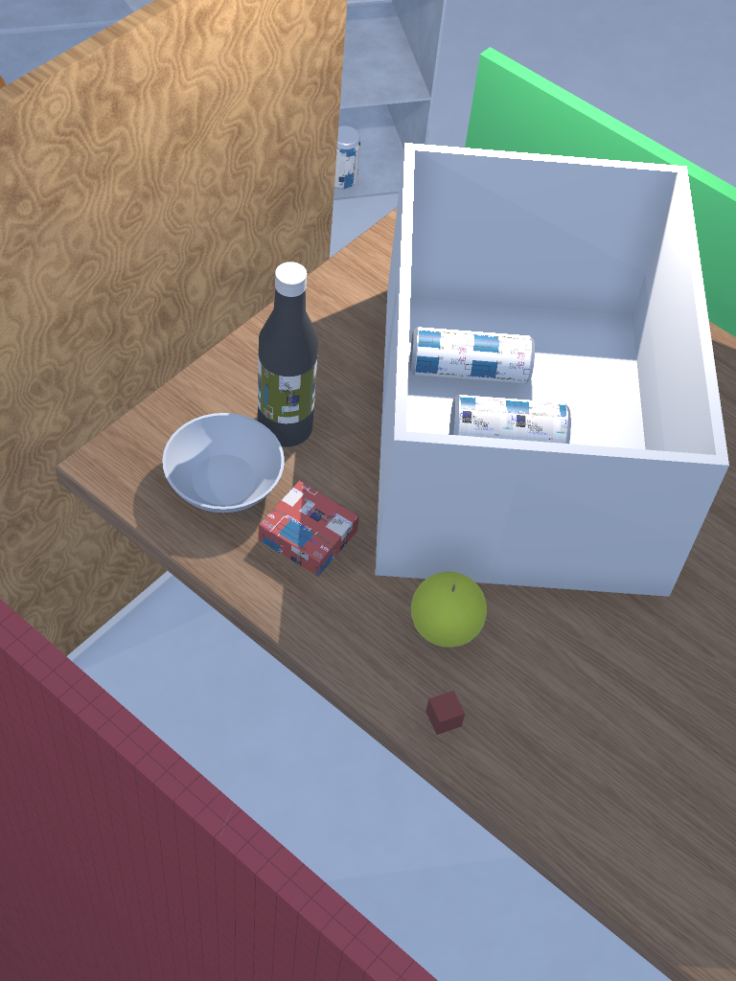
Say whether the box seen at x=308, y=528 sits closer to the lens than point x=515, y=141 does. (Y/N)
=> Y
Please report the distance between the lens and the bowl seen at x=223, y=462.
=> I'd estimate 1.50 m.
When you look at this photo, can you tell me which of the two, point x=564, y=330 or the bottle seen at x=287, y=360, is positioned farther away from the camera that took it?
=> Point x=564, y=330 lies farther out.
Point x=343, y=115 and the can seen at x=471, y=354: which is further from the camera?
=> I think point x=343, y=115.
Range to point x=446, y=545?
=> Approximately 1.38 m.
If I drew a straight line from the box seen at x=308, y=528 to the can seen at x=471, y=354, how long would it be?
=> My estimate is 0.28 m.
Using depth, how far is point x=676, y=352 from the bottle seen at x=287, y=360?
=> Around 0.40 m, point to point.
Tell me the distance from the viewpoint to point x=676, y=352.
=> It's about 1.45 m away.
